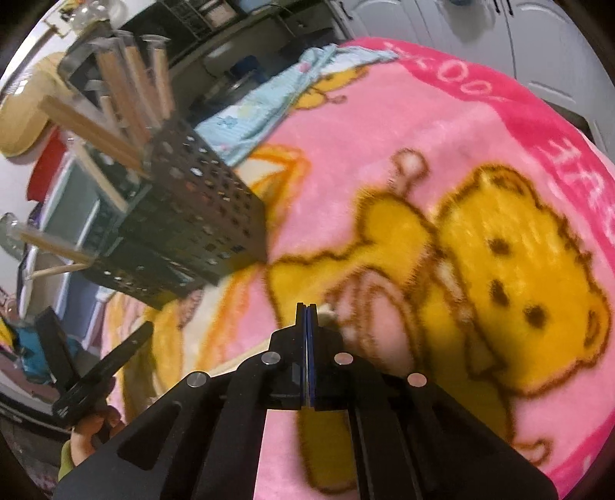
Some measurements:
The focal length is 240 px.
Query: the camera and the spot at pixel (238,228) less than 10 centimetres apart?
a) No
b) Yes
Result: a
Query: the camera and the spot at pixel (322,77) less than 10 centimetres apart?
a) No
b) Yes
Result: a
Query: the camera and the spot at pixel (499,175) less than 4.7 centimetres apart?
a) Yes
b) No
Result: b
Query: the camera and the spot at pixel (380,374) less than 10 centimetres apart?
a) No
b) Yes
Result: b
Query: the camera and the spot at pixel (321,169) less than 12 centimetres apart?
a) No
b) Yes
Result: a
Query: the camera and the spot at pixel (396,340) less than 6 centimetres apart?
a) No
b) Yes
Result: a
